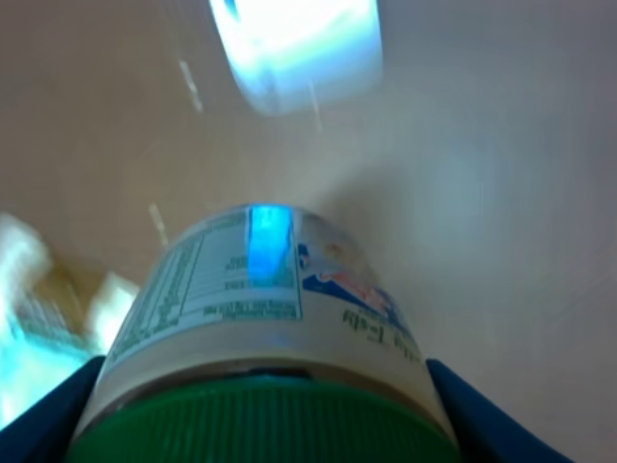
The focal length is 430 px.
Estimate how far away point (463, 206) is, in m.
0.272
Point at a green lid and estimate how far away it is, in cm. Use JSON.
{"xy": [261, 417], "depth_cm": 5.7}
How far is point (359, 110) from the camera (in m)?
0.288
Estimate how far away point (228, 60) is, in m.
0.311
